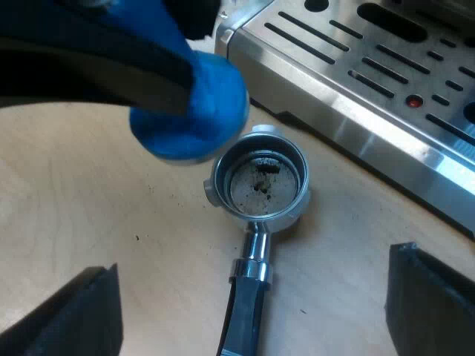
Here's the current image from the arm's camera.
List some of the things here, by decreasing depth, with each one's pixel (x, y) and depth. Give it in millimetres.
- stainless steel espresso machine: [390, 84], 304 mm
- silver portafilter: [262, 181], 291 mm

